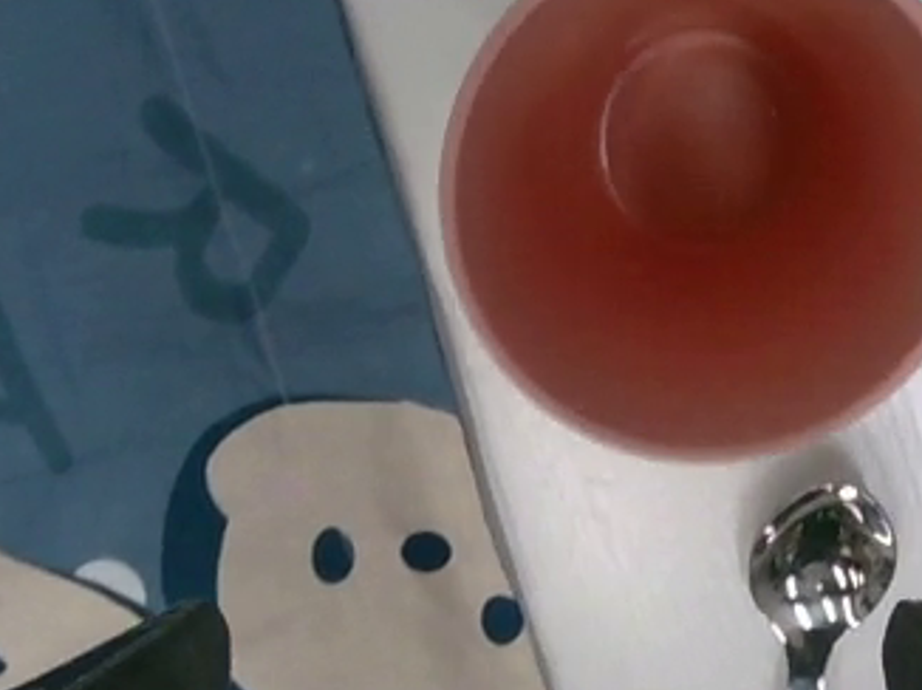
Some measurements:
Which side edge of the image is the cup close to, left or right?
Right.

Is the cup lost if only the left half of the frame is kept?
Yes.

